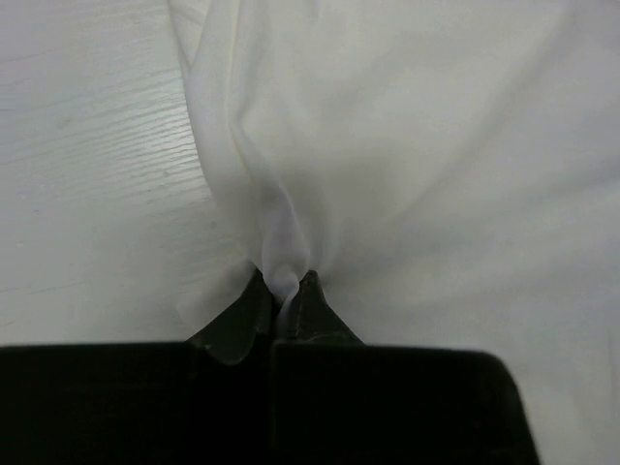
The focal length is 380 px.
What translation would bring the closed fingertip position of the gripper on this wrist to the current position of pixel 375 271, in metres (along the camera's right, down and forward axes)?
(0.034, -0.003, 0.002)

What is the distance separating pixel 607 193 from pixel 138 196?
7.50 inches

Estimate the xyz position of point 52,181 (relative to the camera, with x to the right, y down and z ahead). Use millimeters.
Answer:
(-96, -21, 144)

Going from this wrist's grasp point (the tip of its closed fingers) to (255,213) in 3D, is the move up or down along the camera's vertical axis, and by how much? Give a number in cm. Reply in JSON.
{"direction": "up", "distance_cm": 2.5}

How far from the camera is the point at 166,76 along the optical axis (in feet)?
0.465

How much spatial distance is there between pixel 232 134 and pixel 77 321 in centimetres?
9.9

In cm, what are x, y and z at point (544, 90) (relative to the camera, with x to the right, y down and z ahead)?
(9.4, -5.7, 14.6)

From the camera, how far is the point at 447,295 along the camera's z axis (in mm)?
156

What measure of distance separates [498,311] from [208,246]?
0.124 meters

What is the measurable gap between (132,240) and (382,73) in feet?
0.381

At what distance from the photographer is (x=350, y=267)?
15.0 centimetres

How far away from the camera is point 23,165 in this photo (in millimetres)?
142

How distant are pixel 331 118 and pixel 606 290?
0.141 metres

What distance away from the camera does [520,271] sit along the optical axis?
157 mm

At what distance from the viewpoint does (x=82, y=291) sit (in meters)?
0.152

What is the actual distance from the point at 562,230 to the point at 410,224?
66 mm

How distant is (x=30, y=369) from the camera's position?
1.31 inches

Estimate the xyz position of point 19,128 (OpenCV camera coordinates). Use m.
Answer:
(-0.105, -0.040, 0.140)

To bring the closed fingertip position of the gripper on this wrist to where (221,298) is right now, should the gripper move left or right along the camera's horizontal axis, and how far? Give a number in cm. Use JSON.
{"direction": "left", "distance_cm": 2.7}

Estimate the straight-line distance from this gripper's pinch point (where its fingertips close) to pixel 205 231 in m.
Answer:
0.038

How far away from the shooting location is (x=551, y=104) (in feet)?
0.483

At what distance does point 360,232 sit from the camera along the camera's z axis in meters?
0.146
